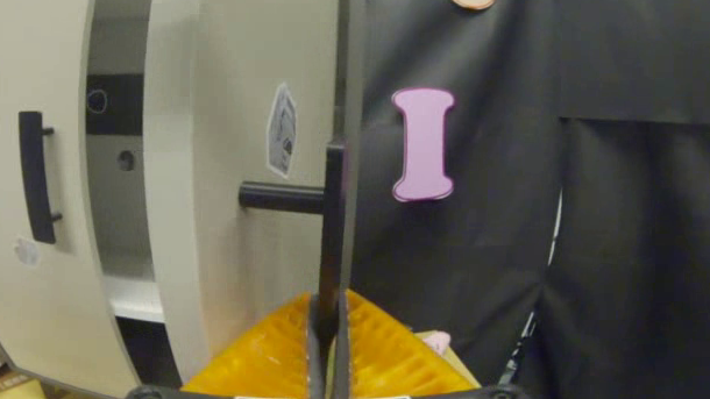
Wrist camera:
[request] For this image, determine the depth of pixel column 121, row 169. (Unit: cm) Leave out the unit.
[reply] 61.7
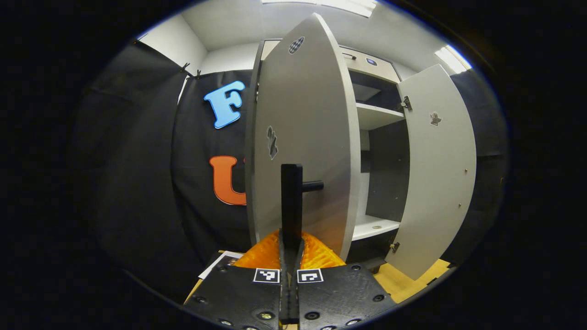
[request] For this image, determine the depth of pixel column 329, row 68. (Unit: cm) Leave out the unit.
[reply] 12.0
